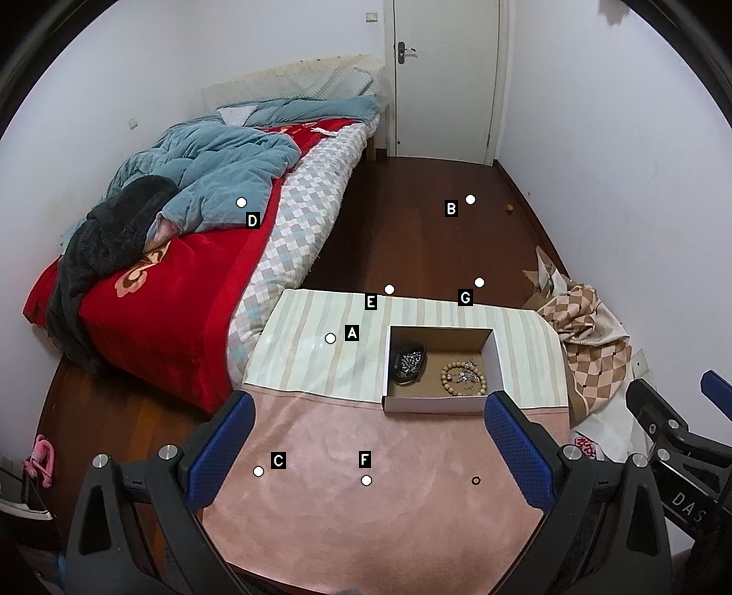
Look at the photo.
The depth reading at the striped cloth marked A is 50.1 centimetres.
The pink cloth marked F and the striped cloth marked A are 25.3 centimetres apart.
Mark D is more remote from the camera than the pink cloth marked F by 30.5 centimetres.
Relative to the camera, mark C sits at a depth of 35.0 centimetres.
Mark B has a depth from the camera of 165.8 centimetres.
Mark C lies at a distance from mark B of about 183.4 centimetres.
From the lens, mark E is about 117.0 centimetres away.
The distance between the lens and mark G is 118.7 centimetres.
